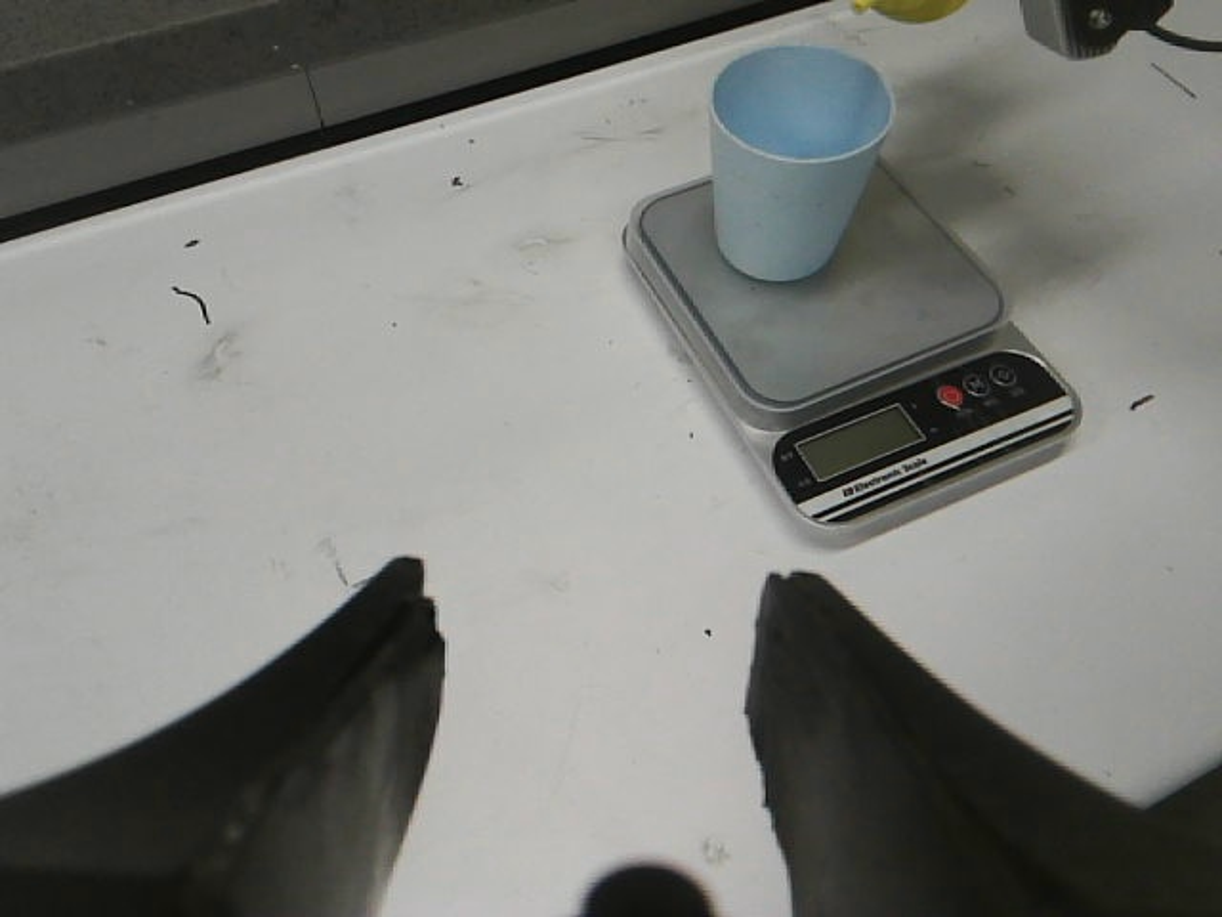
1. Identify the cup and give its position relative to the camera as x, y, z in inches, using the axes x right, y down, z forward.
(3.3, -5.3, 16.6)
